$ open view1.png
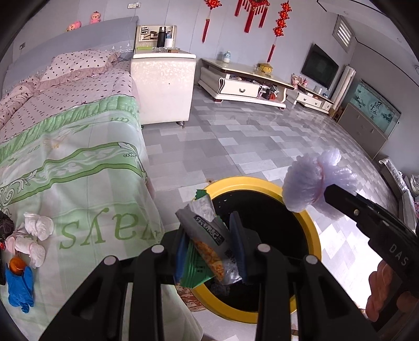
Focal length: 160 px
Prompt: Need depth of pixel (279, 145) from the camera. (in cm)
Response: approx. 143.2 cm

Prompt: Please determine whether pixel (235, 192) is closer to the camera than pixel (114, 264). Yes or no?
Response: no

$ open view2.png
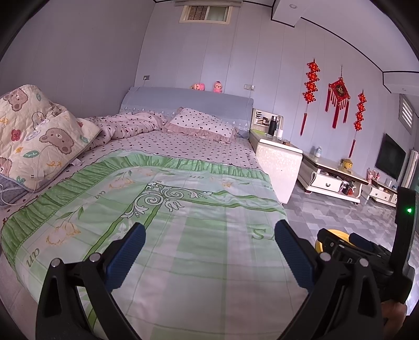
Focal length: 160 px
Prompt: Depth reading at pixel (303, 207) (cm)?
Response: approx. 155.2 cm

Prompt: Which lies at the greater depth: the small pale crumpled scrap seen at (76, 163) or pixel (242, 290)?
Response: the small pale crumpled scrap seen at (76, 163)

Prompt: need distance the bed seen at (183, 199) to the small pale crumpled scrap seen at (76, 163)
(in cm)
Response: approx. 64.8 cm

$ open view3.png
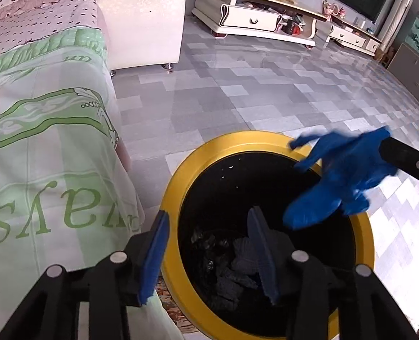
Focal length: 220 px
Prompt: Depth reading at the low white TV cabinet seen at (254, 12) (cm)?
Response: approx. 151.4 cm

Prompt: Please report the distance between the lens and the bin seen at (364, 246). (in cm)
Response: approx. 22.6 cm

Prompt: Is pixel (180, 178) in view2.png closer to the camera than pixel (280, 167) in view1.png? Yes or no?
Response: yes

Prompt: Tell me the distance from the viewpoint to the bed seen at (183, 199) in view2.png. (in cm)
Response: approx. 57.7 cm

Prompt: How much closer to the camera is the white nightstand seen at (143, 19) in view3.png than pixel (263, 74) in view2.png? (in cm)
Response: 120.5 cm

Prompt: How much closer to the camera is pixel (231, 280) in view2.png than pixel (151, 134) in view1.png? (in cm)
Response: 86.2 cm

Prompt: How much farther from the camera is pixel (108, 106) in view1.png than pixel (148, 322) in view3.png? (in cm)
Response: 27.7 cm

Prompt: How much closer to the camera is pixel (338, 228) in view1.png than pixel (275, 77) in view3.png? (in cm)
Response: 49.5 cm

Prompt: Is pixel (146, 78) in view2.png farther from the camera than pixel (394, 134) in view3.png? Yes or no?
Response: yes

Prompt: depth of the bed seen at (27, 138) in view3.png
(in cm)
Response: approx. 23.4 cm

